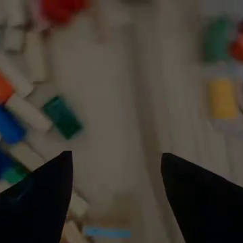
Horizontally speaking, is the green block seen at (63, 117) right of the tool tip? (yes/no) -> No
how far is the green block seen at (63, 117) in front of gripper along the direction its pointing
Measure in centimeters. -> 21.9 centimeters
